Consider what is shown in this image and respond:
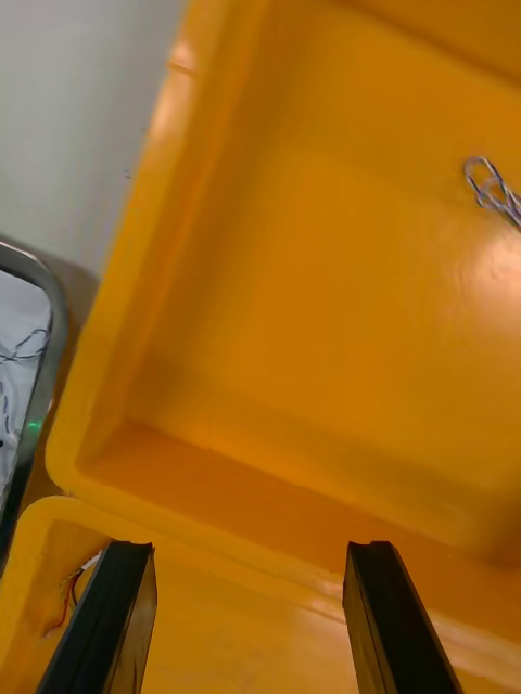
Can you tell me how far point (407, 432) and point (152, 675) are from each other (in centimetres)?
29.0

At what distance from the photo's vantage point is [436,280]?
250 mm

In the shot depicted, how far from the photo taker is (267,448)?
0.939 feet

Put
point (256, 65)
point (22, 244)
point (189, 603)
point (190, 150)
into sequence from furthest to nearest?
1. point (189, 603)
2. point (22, 244)
3. point (256, 65)
4. point (190, 150)

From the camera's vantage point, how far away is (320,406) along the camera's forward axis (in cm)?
27.6

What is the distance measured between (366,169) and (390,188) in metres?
0.017

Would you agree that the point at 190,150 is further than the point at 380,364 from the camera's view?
No

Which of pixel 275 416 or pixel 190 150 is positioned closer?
pixel 190 150

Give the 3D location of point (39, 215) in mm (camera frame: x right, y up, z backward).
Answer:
(-128, 79, -256)

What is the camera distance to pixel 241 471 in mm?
284

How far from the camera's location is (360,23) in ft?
0.717

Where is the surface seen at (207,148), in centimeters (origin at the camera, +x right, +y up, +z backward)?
(-2.4, 10.9, -23.4)

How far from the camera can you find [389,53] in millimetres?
221

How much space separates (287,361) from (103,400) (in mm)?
111

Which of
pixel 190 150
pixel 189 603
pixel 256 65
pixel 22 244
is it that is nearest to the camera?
pixel 190 150

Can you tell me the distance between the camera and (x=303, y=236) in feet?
0.815

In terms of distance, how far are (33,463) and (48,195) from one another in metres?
0.165

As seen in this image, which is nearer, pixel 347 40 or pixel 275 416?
pixel 347 40

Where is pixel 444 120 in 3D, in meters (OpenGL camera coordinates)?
(0.104, 0.121, -0.227)

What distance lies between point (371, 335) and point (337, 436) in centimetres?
7.1

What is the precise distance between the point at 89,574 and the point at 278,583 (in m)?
0.165

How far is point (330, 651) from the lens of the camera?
331 millimetres

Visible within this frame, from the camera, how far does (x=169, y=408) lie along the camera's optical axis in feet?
0.928
